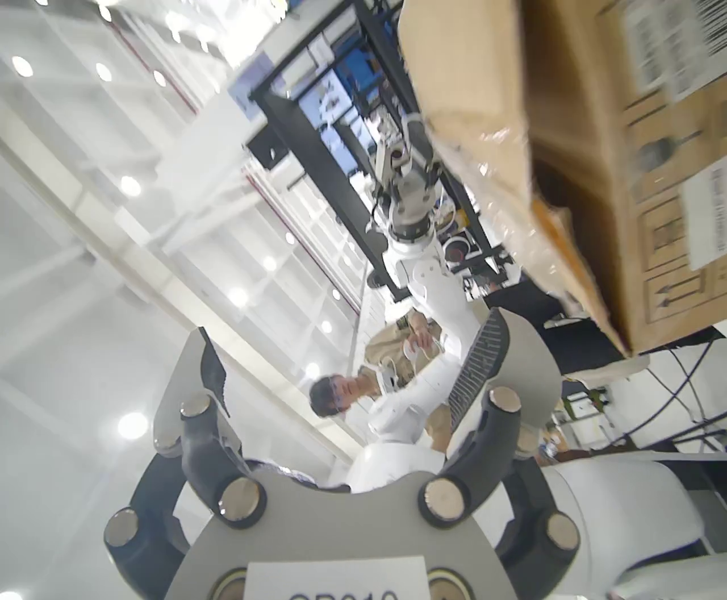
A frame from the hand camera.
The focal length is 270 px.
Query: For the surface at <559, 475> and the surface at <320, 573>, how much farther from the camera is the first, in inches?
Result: About 17.8 inches
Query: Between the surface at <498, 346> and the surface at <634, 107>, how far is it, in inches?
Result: About 3.8 inches
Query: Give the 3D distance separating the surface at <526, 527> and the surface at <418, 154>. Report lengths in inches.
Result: About 15.3 inches
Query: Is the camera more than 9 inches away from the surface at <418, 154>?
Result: Yep
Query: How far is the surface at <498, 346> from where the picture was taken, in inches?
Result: About 3.4 inches
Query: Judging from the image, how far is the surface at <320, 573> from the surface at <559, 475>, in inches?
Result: About 26.1 inches
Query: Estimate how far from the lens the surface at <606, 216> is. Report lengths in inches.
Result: About 4.7 inches
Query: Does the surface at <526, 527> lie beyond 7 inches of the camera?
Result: Nope
